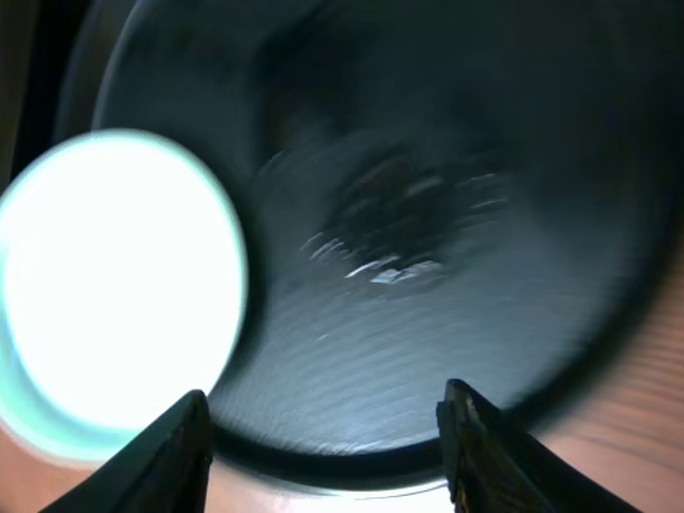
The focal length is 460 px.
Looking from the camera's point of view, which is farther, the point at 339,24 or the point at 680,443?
the point at 339,24

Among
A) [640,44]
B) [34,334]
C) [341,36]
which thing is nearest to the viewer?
[640,44]

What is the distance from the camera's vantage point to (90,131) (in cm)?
30.9

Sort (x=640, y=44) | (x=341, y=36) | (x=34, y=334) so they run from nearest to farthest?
(x=640, y=44) < (x=341, y=36) < (x=34, y=334)

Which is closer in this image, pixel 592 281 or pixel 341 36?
pixel 592 281

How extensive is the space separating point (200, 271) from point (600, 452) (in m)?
0.221

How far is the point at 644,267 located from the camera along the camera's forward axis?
0.202 m

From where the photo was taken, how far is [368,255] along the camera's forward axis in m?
0.242

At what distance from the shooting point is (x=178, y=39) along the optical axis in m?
0.284

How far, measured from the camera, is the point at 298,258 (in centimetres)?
25.6

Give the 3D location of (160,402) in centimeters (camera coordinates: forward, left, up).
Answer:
(27.1, 10.9, -8.8)

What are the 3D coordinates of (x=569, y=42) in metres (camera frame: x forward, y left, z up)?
(0.209, -0.101, 0.095)

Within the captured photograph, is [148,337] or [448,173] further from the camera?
[148,337]

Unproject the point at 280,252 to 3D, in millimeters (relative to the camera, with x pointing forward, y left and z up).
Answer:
(260, 35, 2)

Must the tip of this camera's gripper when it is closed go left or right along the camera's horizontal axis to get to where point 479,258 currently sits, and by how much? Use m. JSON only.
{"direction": "right", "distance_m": 0.071}

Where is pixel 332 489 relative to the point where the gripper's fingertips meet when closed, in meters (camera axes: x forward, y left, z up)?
(0.149, -0.001, -0.088)

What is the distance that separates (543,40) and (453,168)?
0.068 m

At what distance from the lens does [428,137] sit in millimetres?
231

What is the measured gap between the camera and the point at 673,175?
7.82 inches

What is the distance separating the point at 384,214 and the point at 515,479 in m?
0.184

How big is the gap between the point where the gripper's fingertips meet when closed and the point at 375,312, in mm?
148

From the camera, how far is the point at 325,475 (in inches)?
9.69

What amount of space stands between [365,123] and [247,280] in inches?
4.32

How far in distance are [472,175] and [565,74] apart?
0.058 metres

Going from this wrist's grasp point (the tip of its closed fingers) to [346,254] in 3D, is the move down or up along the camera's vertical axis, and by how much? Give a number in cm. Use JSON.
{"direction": "up", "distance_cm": 3.6}

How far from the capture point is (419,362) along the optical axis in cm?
23.2

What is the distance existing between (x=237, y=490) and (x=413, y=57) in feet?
0.867
